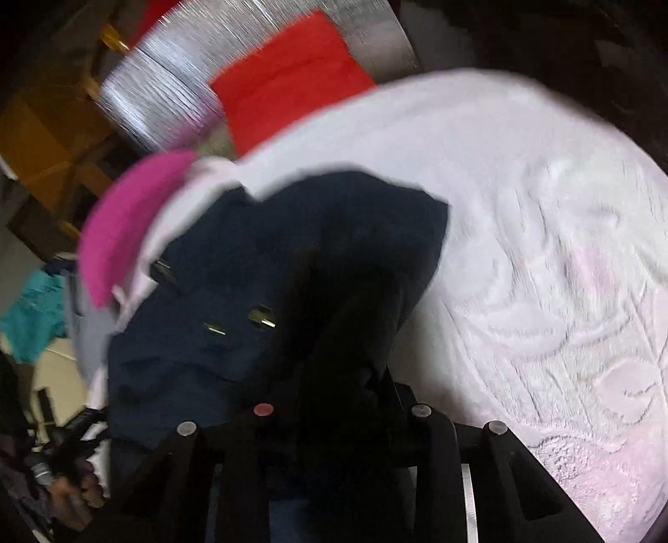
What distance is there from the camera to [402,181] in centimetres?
21.2

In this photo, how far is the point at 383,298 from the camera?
0.12 metres

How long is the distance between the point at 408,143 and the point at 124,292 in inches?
28.49

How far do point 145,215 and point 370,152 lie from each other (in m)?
0.46

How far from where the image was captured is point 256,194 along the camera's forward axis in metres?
0.34

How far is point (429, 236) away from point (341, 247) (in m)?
0.06

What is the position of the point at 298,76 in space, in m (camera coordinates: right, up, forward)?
(-0.100, 0.541, 0.461)

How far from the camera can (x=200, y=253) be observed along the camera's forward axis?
0.818 ft

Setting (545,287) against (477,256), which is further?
(477,256)

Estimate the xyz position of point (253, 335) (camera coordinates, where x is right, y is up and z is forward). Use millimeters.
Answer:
(-48, -23, 137)

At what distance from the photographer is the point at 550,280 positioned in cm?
11.6

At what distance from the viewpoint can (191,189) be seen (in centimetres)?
45.3

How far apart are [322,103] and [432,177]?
0.45 metres

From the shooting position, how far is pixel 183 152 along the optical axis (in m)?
0.40

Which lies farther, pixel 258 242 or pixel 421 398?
pixel 258 242

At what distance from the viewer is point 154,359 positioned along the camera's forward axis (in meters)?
0.17

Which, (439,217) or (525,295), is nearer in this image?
(525,295)

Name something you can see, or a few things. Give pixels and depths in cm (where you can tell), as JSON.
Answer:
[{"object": "jacket", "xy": [250, 272]}, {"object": "blanket", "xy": [542, 250], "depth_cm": 12.5}]
